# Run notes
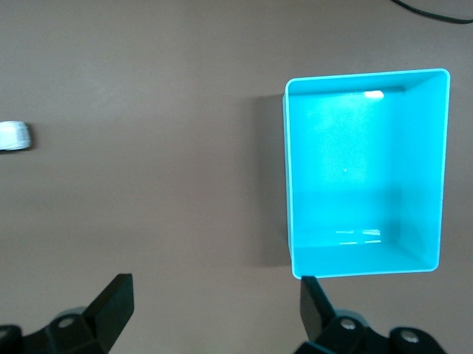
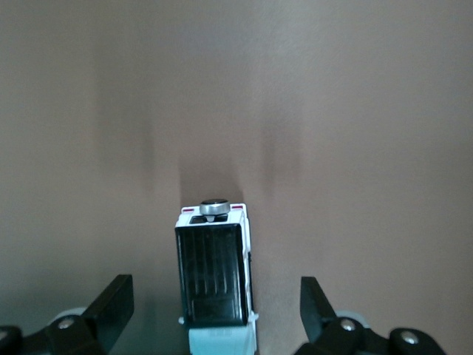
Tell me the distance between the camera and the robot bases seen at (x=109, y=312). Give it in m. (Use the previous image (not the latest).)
Its depth is about 0.122 metres.
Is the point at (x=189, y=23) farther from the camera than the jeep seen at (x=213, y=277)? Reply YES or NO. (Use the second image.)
YES.
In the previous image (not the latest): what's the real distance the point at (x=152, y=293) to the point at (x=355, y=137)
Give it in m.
Best guess: 0.510 metres.
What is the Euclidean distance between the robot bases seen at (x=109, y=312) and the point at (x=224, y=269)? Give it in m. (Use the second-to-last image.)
Around 0.475 metres.
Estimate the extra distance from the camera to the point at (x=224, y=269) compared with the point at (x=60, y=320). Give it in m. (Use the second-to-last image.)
I'd say 0.473 metres.
